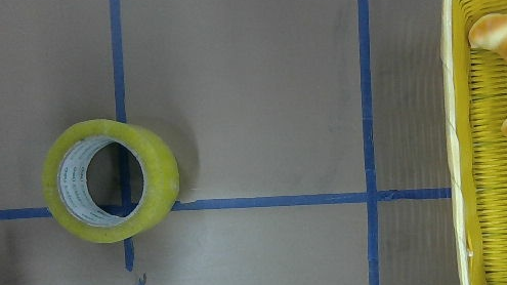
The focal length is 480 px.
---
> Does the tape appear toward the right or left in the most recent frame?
left
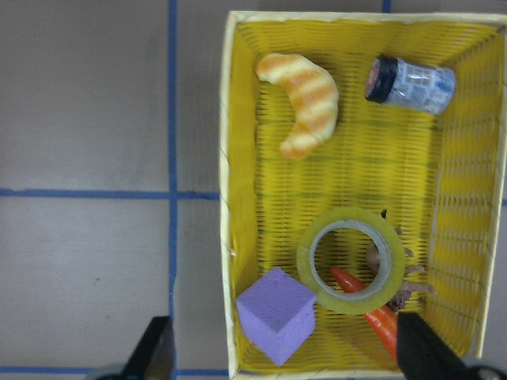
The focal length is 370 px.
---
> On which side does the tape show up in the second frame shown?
right
